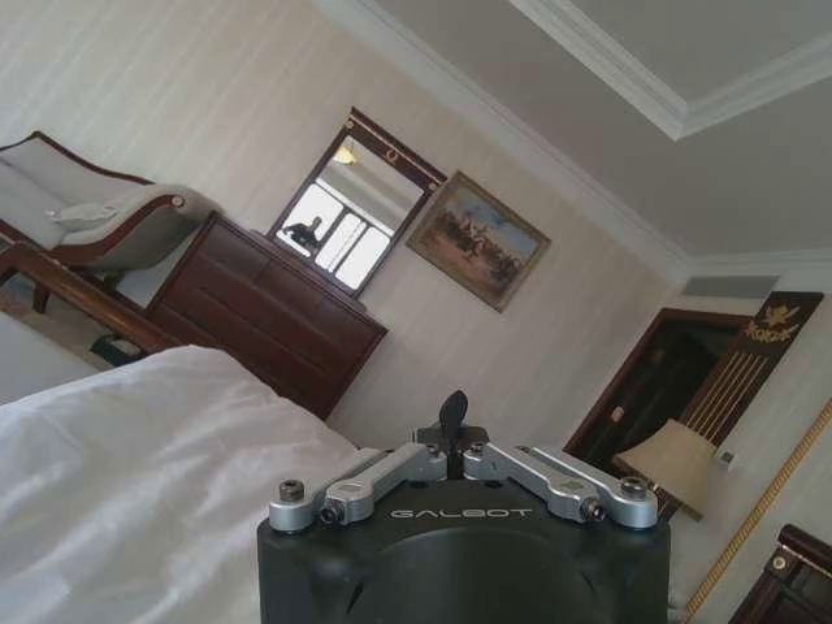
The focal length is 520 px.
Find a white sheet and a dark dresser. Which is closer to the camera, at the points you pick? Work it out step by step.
White sheet: at (143, 468), depth ≈ 69.5 cm
Dark dresser: at (238, 295), depth ≈ 278.9 cm
Comparison: 69.5 < 278.9
Closer to the camera: white sheet
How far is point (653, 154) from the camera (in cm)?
276.9
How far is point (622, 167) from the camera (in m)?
3.087
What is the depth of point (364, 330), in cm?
290.5
